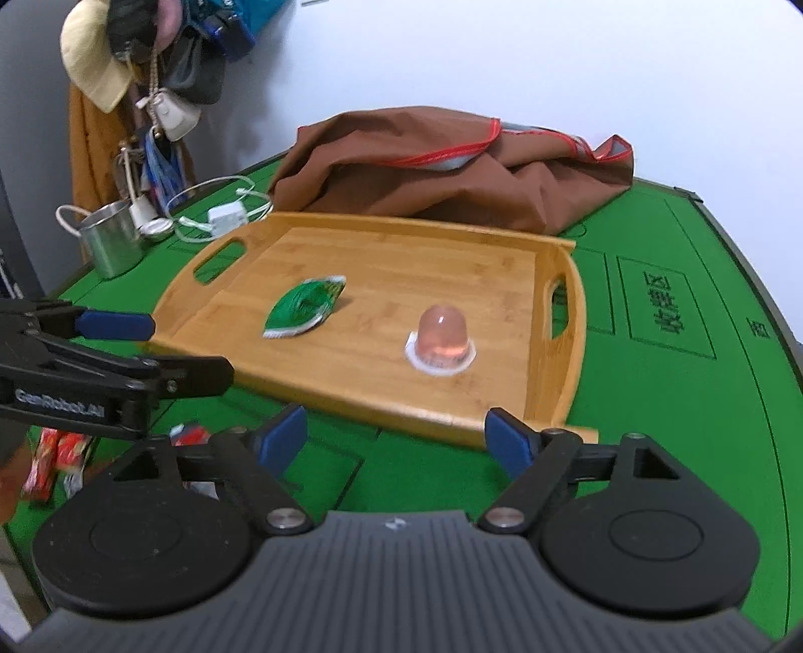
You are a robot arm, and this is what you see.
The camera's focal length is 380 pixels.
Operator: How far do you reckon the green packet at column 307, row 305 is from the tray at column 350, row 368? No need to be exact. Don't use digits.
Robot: sixty-four millimetres
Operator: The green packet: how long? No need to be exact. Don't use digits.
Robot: eighty millimetres
